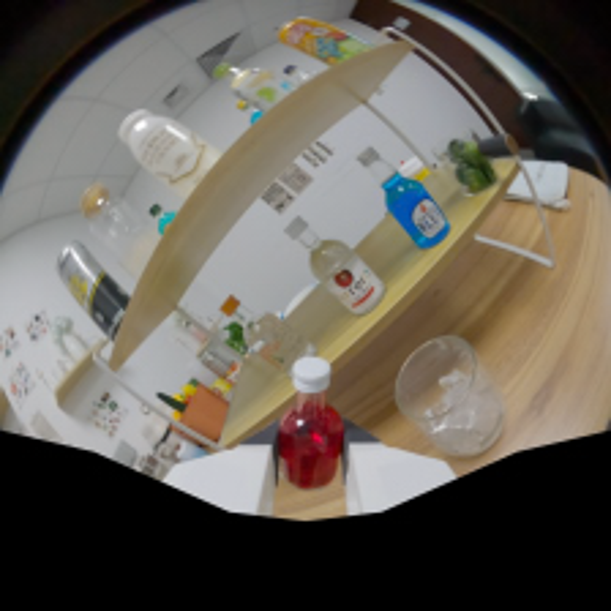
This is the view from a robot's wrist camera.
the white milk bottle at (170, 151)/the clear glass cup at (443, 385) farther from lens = the clear glass cup
